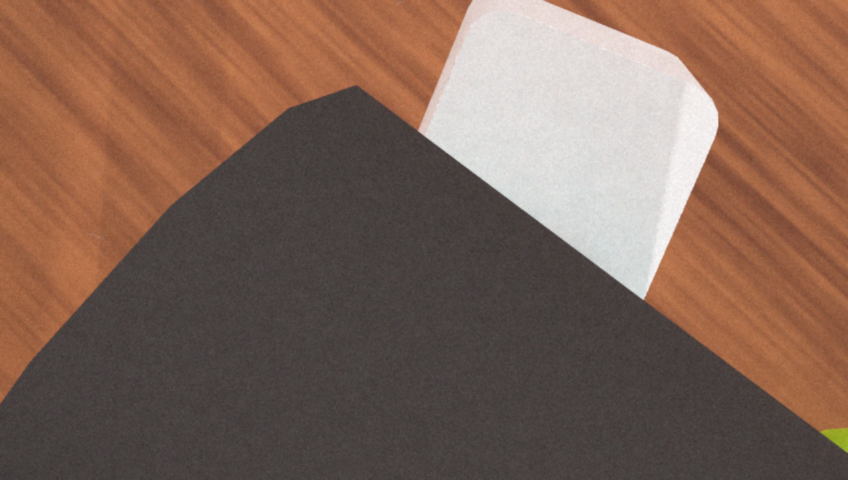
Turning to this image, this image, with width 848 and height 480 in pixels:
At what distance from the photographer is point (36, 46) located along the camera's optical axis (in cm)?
71.8

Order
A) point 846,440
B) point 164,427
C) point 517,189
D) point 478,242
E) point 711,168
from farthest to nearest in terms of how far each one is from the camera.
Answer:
point 711,168 > point 846,440 > point 517,189 > point 478,242 > point 164,427

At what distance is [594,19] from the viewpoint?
74.0 cm

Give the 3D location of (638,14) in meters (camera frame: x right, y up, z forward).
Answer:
(0.077, 0.081, 0.742)

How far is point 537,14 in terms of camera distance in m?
0.376

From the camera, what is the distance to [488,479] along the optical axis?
0.202 m

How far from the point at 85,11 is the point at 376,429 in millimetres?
542

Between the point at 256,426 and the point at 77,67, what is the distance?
1.740 feet

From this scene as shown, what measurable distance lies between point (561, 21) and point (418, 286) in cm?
17.6

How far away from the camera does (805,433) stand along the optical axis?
0.756ft

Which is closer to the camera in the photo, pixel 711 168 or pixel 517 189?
pixel 517 189

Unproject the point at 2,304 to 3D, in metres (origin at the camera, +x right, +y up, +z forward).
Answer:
(-0.140, -0.021, 0.685)

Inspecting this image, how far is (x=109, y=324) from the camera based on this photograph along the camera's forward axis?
204 millimetres

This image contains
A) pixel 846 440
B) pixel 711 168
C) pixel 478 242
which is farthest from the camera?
pixel 711 168

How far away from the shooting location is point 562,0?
742 mm

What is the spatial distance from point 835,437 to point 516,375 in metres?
0.441

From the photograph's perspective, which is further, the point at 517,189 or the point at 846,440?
the point at 846,440

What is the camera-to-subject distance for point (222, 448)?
201mm

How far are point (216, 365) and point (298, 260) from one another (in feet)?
0.047

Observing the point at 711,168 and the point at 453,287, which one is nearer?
the point at 453,287

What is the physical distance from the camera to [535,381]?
21.1 cm

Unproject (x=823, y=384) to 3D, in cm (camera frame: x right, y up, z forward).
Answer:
(13.6, -4.9, 69.9)

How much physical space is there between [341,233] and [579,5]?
53.7cm
